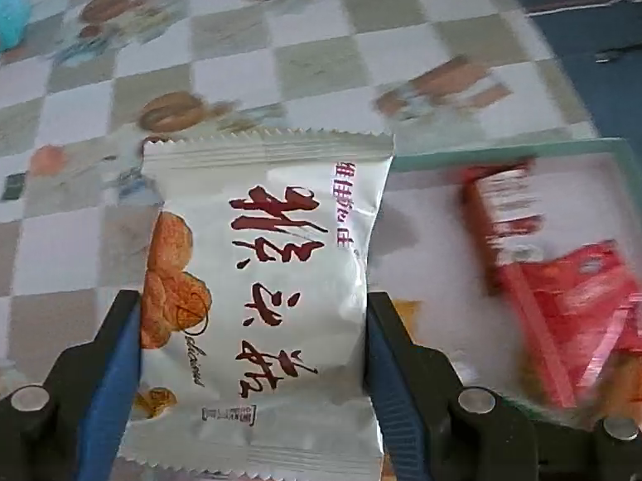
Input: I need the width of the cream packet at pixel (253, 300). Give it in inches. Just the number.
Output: 2.0
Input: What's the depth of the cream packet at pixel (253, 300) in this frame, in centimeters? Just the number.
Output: 10.9
